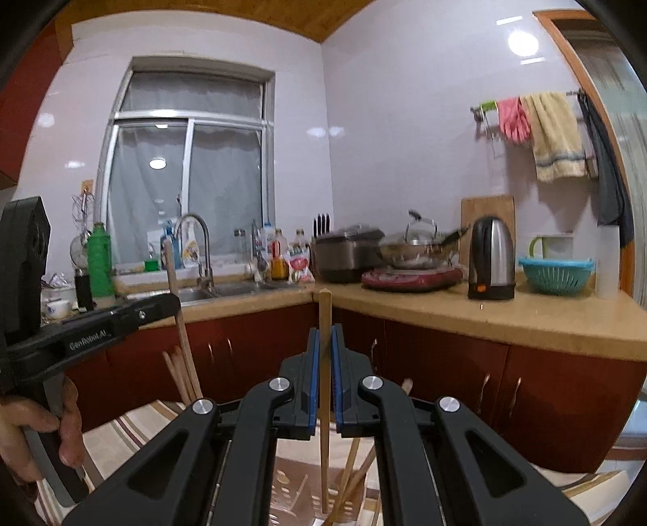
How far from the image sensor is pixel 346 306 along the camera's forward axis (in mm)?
786

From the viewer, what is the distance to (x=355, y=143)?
1458 millimetres

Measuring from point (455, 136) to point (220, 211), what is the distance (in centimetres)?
138.1

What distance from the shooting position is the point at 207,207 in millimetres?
1370

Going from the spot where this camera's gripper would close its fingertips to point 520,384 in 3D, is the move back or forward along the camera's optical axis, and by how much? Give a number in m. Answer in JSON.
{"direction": "forward", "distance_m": 0.222}

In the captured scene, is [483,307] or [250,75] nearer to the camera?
[483,307]

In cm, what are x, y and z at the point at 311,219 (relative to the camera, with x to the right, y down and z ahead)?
(-8.2, -36.0, 161.5)

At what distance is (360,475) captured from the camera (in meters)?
0.166

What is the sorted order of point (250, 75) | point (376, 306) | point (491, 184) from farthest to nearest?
point (250, 75)
point (491, 184)
point (376, 306)

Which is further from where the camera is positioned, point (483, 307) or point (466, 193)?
point (466, 193)

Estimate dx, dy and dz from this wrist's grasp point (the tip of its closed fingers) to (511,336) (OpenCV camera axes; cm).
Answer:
(36.2, 8.6, 24.1)

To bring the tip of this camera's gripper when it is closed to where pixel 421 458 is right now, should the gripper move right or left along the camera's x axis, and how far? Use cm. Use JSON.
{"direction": "right", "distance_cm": 2.3}

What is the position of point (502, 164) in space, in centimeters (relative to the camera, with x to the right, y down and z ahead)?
(73.8, -45.0, 75.8)

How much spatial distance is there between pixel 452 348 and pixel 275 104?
1731mm

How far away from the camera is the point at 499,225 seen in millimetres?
532

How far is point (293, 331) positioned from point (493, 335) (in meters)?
0.690

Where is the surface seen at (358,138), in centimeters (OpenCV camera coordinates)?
(22.0, -87.2, 142.6)

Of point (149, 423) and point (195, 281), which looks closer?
point (149, 423)

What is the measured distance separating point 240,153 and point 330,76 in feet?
3.276

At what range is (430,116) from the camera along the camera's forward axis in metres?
0.986

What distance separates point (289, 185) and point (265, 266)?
578 mm

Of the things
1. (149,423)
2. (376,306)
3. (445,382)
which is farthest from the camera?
(376,306)

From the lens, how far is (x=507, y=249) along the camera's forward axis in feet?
1.727

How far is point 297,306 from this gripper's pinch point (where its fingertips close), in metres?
0.801

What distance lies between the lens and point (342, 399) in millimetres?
76

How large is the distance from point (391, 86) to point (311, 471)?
5.458 feet

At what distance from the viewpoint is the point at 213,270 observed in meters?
1.237
